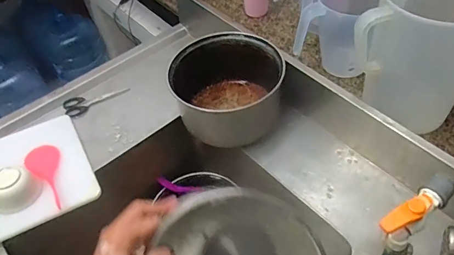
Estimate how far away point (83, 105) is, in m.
0.934
